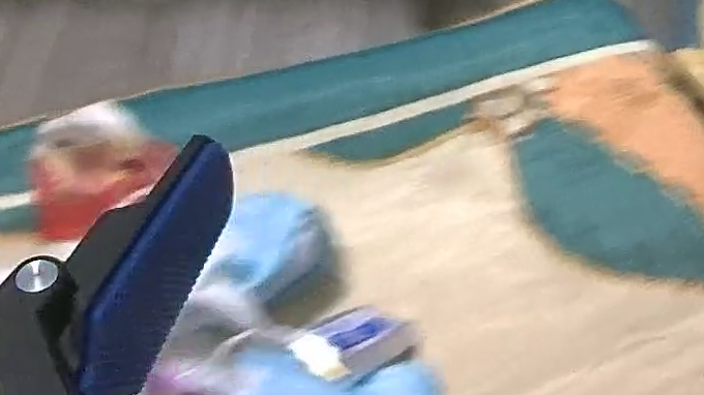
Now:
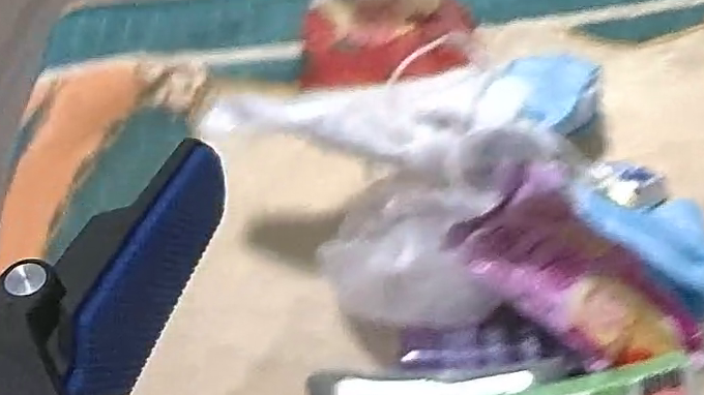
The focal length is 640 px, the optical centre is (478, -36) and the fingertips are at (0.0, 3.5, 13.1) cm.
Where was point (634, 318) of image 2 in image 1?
out of view
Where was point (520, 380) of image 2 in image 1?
out of view
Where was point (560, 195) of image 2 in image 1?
[207, 392]
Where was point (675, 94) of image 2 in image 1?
[429, 218]
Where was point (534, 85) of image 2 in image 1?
[245, 233]
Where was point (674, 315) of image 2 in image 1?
out of view
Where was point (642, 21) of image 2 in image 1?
[389, 132]
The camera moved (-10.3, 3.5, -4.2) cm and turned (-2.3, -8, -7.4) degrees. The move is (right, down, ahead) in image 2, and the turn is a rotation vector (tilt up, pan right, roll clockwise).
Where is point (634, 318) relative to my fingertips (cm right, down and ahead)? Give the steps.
In image 1: out of view, so can't triangulate
Depth ≈ 20.3 cm
Right of the camera ≈ 5.7 cm
Down from the camera ≈ 13.0 cm
From the fingertips = (right, down, depth) - fingertips = (5.7, 13.0, 20.3) - (0.0, 3.5, 13.1) = (5.7, 9.5, 7.2) cm
Between the fingers? no
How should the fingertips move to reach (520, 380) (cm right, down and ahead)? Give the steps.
In image 1: out of view, so can't triangulate
Depth ≈ 19.7 cm
Right of the camera ≈ 1.5 cm
Down from the camera ≈ 15.2 cm
From the fingertips = (right, down, depth) - fingertips = (1.5, 15.2, 19.7) - (0.0, 3.5, 13.1) = (1.5, 11.7, 6.6) cm
Between the fingers? no
